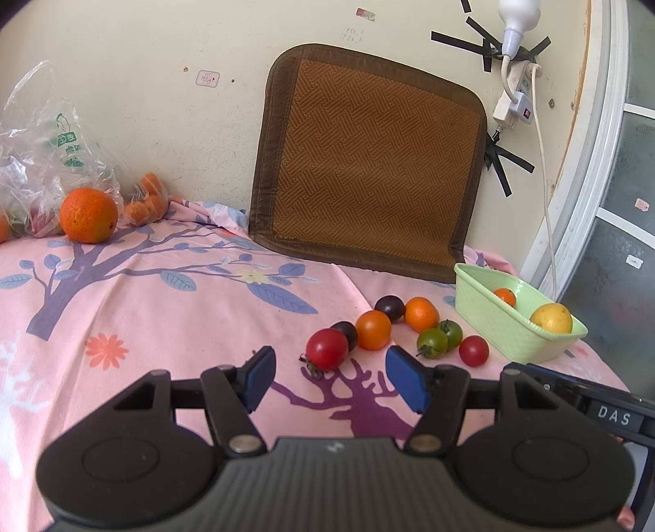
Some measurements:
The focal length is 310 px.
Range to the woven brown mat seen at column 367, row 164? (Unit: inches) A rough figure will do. about 18 in
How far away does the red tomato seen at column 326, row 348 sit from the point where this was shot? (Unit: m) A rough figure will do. about 0.20 m
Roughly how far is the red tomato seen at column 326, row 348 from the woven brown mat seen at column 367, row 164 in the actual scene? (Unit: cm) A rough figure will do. about 34 cm
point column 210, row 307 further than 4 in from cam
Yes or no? yes
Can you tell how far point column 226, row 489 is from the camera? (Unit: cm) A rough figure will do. about 4 cm
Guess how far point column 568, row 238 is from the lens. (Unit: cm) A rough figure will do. about 55 cm
